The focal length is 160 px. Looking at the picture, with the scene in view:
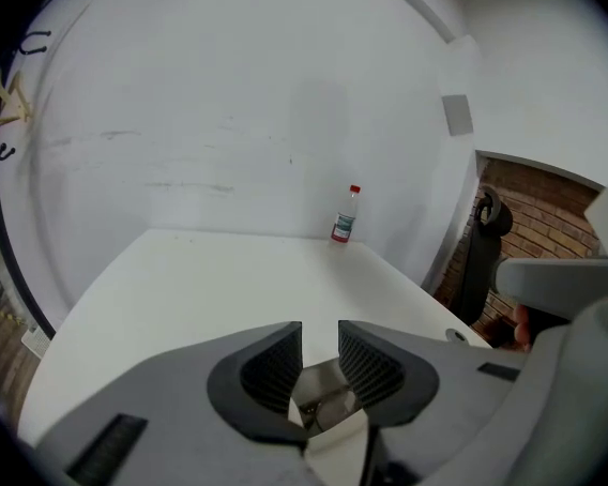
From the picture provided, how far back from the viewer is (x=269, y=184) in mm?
497

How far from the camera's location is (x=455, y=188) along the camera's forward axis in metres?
0.640

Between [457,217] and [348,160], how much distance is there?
759 millimetres

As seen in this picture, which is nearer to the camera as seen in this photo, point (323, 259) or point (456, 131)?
point (323, 259)

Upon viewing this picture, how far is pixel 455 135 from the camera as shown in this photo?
1.951 feet

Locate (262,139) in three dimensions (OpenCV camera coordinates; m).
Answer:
(-0.129, -0.308, 0.432)

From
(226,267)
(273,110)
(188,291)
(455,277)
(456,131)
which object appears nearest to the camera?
(188,291)

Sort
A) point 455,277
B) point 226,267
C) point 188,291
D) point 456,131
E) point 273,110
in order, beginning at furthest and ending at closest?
point 455,277, point 456,131, point 273,110, point 226,267, point 188,291

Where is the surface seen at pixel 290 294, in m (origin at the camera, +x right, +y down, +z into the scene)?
(-0.028, 0.106, 0.324)

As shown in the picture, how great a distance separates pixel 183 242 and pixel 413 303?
0.642m

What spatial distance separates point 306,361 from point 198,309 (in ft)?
0.626

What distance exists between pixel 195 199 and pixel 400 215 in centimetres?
88.3

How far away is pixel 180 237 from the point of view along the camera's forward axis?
426mm

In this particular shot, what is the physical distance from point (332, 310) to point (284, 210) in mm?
370

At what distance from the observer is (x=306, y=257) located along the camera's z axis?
1.580ft

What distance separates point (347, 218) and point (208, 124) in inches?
20.14

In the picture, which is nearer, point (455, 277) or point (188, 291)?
point (188, 291)

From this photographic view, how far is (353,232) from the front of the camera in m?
0.684

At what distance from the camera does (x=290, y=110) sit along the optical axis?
413 millimetres

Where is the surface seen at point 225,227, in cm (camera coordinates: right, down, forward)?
(-26.0, -5.0, 51.0)

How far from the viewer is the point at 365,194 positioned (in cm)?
62.0

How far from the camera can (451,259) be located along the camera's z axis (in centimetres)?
81.8
